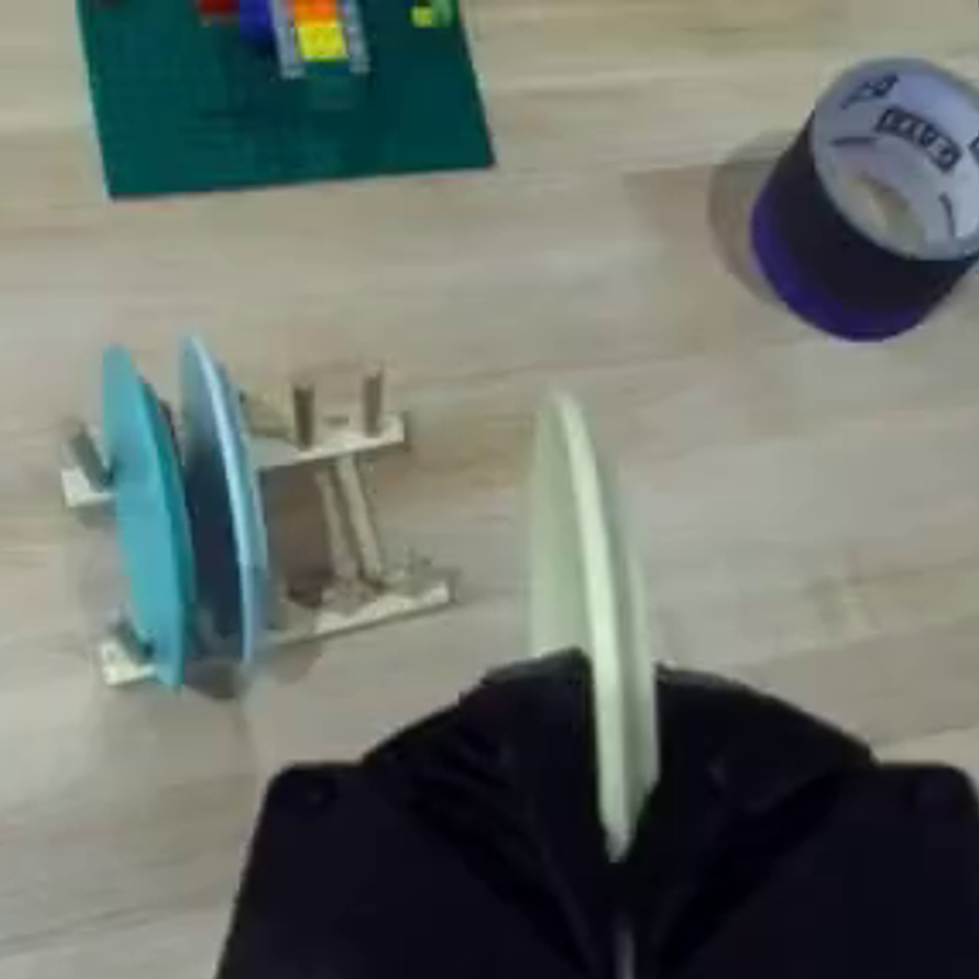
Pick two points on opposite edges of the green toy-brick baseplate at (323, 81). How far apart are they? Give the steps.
Physical span ≈ 16.0 cm
Edges: (93, 100), (472, 69)
Span in pixels = √((472 - 93)² + (100 - 69)²) = 380 px
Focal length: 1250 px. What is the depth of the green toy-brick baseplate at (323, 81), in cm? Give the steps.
Distance = focal length · physical span / span in pixels = 1250 · 16.0 / 380 = 52.6 cm
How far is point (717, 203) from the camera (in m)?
0.572
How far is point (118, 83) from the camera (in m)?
0.519
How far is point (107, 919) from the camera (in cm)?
44.1
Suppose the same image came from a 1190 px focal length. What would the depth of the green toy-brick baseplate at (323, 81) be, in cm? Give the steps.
Distance = focal length · physical span / span in pixels = 1190 · 16.0 / 380 = 50.1 cm
